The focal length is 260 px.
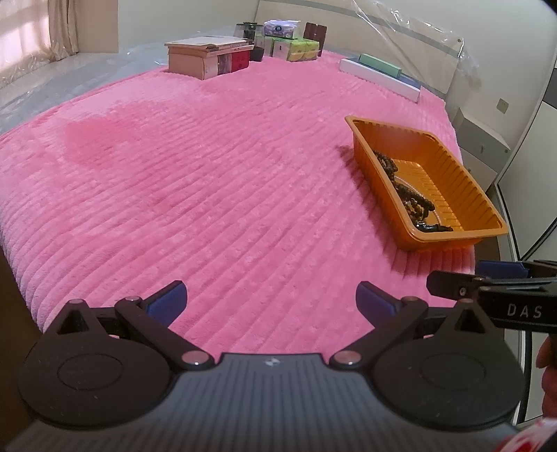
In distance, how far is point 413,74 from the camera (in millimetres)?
1347

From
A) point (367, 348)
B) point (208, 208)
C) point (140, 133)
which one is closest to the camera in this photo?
point (367, 348)

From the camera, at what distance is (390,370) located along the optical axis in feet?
0.168

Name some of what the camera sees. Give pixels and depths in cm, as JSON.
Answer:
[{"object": "ribbed pink blanket", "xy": [209, 181], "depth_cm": 32.4}]

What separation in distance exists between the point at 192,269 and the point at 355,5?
6.444 ft

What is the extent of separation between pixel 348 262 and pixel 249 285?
0.107 m

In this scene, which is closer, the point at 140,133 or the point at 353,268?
the point at 353,268

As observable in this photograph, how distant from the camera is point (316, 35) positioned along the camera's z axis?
1.034 metres

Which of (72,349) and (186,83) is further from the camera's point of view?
(186,83)

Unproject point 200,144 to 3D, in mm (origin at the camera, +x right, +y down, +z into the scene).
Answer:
(-112, -117, 382)

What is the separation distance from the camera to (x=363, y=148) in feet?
1.152

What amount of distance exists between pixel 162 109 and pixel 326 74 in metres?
0.622

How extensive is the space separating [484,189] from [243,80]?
5.447 feet

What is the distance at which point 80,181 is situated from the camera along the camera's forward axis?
284 mm

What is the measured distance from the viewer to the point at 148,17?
948 mm

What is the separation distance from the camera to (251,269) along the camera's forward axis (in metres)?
0.243

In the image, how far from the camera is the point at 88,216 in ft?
0.806

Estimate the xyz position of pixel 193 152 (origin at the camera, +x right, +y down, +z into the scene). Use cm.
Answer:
(-11.6, -10.1, 36.5)
